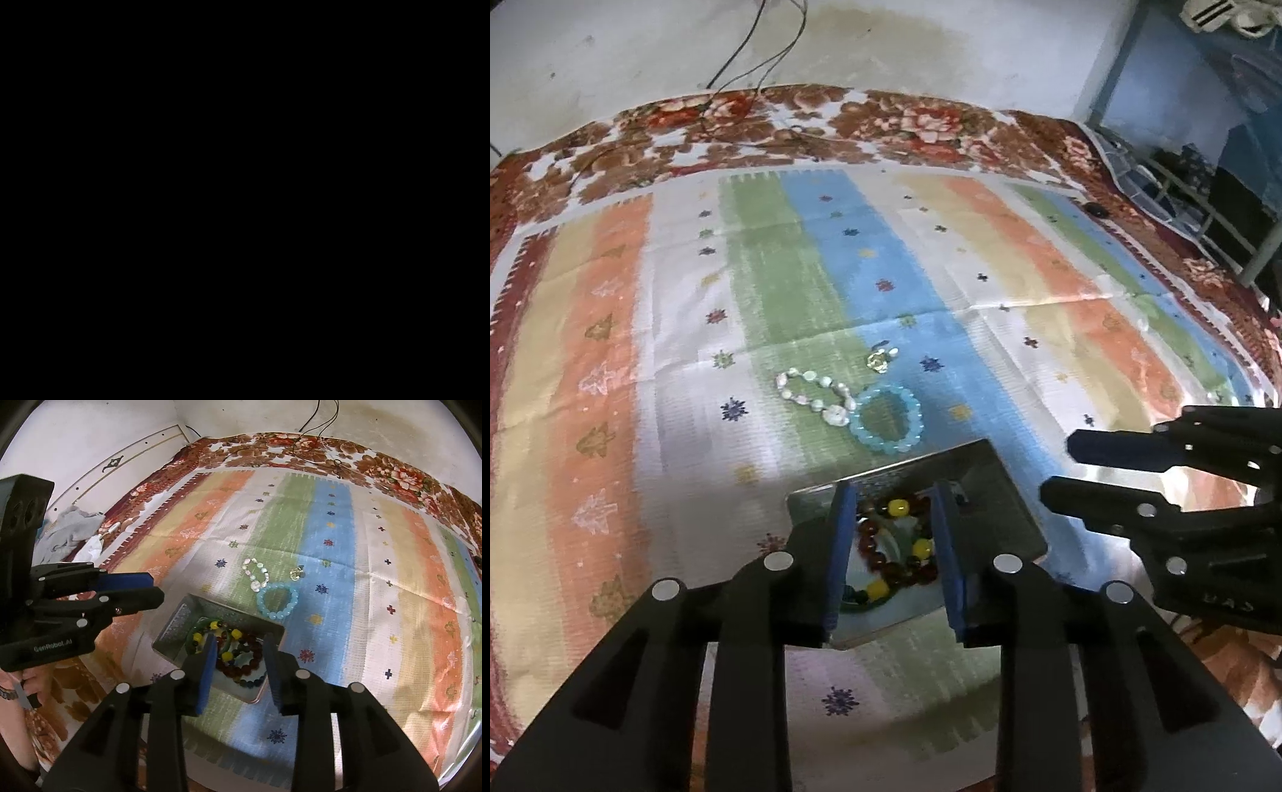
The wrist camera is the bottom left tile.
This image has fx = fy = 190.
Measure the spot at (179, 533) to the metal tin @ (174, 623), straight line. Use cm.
The distance is about 27.7 cm.

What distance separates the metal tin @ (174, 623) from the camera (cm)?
23.3 cm, roughly.

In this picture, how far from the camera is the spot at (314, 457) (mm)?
The depth is 608 mm.

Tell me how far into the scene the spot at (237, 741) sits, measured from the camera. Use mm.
I'd say 184 mm.

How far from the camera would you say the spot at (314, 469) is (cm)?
About 55.1 cm from the camera.

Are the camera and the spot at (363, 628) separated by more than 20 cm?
yes

